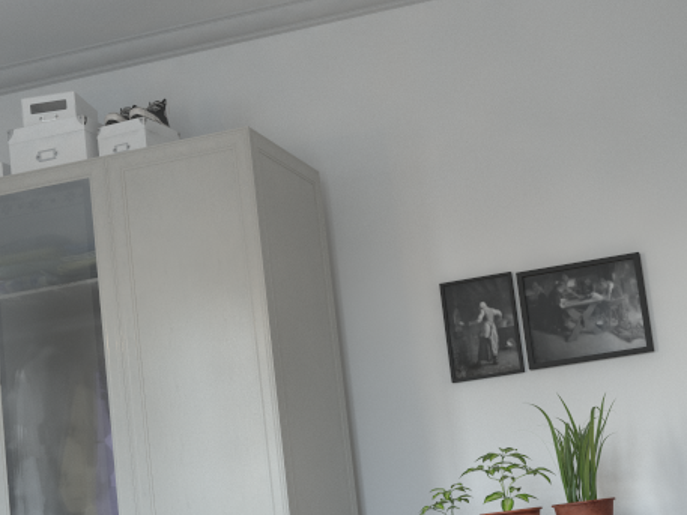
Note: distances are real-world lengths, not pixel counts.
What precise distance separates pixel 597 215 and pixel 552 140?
0.31 metres

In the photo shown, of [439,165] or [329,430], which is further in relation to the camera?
[439,165]

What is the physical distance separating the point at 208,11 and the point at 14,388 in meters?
2.98

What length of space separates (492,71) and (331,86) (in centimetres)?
59

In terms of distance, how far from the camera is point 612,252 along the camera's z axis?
4.36 metres

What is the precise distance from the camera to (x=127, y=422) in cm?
401

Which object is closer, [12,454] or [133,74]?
[133,74]

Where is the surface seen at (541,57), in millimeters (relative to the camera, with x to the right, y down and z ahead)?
(679, -682, 4551)

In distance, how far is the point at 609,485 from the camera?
425cm

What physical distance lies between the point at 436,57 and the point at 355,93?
0.32 m

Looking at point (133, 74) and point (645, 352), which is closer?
point (645, 352)

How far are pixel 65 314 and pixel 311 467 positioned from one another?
3393 millimetres

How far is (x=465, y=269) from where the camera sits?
4520 mm

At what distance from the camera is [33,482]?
6665 millimetres

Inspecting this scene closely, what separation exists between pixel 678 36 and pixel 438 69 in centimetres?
83

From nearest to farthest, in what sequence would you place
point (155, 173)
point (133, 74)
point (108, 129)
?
point (155, 173) < point (108, 129) < point (133, 74)

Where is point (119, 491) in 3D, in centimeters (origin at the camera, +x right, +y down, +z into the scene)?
(-66, 70, 399)

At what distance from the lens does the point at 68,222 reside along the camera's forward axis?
7.45 metres

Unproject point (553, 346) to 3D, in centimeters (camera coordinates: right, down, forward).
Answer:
(70, 29, 437)

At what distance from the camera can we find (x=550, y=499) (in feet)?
14.1

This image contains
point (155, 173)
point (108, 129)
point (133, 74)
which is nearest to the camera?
point (155, 173)

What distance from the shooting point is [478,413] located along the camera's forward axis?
4.43 m

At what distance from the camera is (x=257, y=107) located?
192 inches
